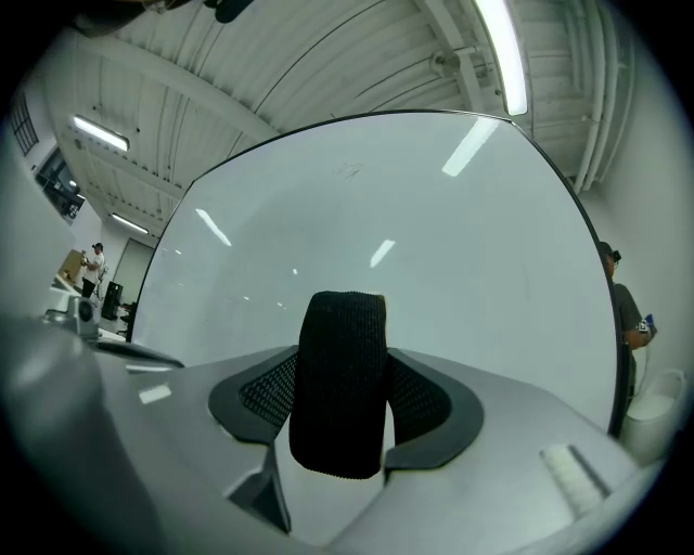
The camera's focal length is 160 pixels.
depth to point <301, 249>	8.0 in.
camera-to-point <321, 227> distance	8.3 in.
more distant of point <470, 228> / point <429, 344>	Point <470, 228>.
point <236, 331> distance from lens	7.3 in.
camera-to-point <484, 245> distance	5.9 in.
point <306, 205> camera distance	9.2 in.
